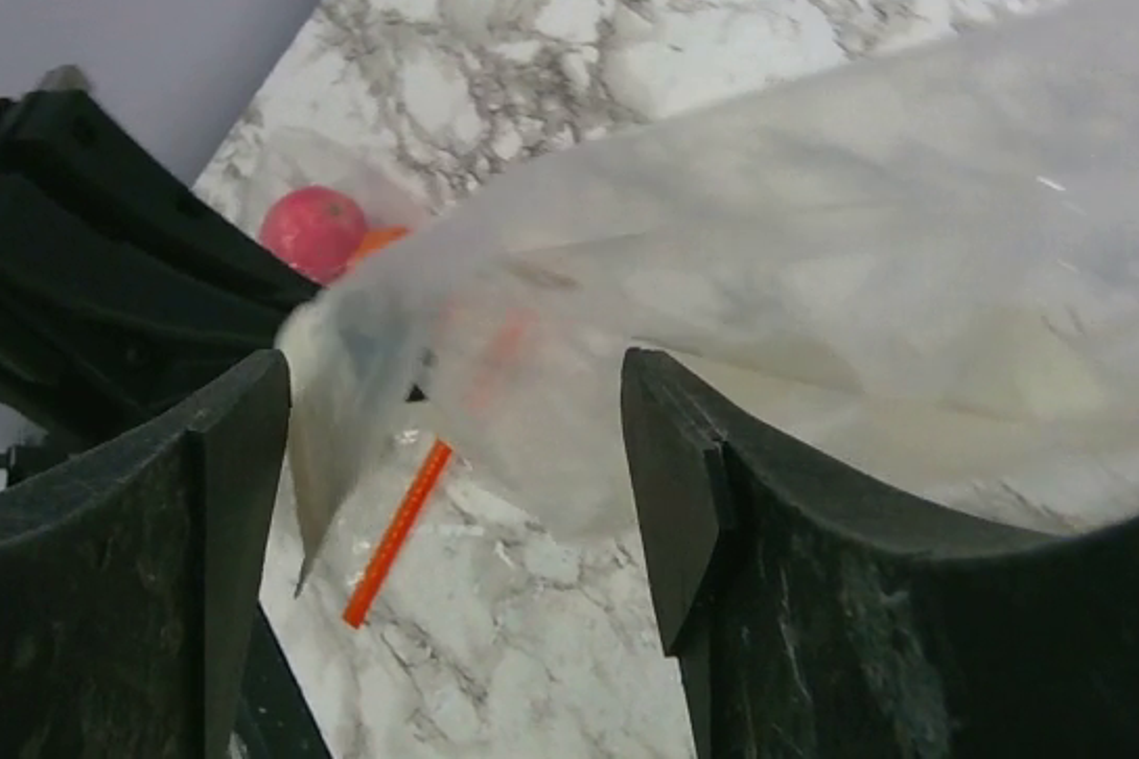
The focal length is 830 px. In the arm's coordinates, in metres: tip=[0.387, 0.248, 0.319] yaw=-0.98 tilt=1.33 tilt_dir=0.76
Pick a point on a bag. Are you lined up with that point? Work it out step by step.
Bag: pixel (899, 251)
Spot straight below the gripper: (838, 506)
Offset right in the image ≈ 0.049 m
Offset up in the image ≈ 0.111 m
Image right, in the arm's axes = (cos(yaw), sin(yaw)) = (cos(-0.98), sin(-0.98)) = (0.557, -0.830)
Image up, in the arm's axes = (-sin(yaw), cos(yaw)) = (0.830, 0.557)
Move = offset right · image right + offset up · image up = 0.049 · (0.557, -0.830) + 0.111 · (0.830, 0.557) = (0.119, 0.021) m
New position = tip + move = (0.387, 0.248) + (0.119, 0.021) = (0.506, 0.269) m
Length of the move = √(0.119² + 0.021²) = 0.121 m
Lined up (within 0.02 m)? 0.121 ≥ 0.02, so no
